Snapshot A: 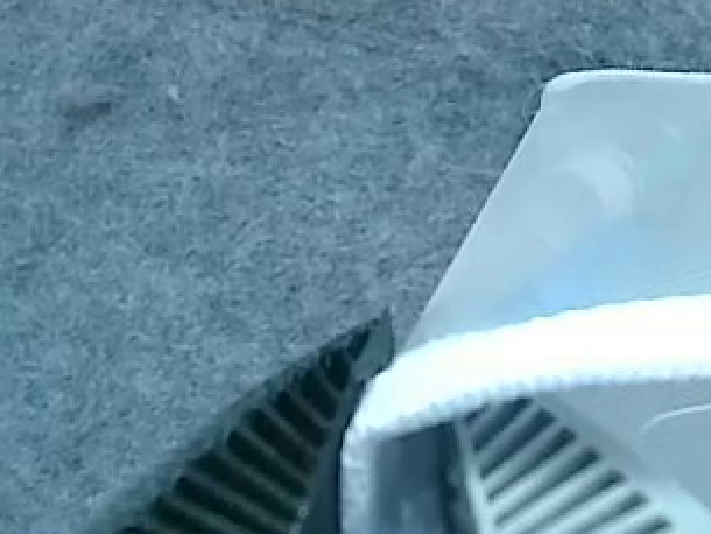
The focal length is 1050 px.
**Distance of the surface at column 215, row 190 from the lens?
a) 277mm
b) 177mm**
a

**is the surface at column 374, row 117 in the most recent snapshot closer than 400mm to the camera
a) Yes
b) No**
a

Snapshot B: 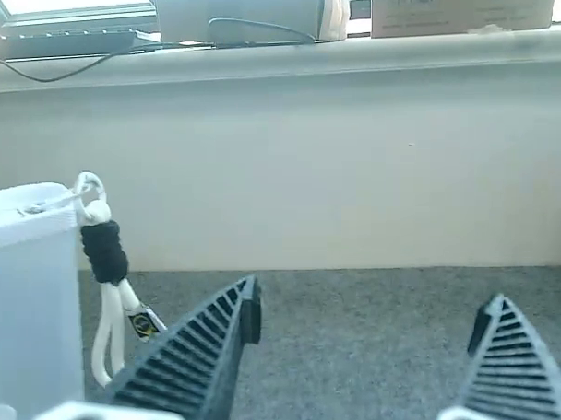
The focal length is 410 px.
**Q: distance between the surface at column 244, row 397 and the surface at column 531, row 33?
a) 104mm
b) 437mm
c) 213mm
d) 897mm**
b

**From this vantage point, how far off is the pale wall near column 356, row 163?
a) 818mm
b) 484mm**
b

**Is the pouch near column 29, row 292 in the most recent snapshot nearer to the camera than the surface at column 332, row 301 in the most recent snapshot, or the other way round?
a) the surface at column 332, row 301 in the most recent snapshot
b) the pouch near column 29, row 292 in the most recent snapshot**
b

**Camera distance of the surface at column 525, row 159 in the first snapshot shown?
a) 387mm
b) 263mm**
b

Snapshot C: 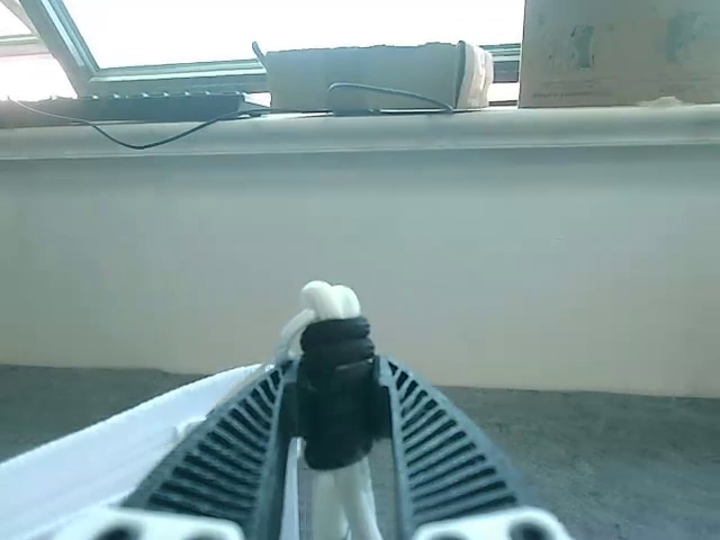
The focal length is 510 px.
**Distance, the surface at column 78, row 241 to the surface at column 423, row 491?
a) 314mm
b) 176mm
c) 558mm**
c

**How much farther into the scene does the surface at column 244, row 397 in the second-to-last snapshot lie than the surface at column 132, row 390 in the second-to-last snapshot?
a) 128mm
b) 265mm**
b

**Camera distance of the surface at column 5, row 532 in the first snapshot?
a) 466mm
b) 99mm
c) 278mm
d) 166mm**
c

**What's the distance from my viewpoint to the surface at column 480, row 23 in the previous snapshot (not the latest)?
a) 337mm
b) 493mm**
b

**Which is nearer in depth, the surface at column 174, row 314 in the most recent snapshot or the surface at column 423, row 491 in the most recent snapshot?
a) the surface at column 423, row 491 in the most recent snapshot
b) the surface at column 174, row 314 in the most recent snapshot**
a

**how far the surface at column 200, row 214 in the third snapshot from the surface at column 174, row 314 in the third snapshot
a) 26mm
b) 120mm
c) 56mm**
b

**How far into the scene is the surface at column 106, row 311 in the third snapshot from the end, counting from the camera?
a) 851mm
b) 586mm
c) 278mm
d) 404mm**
c

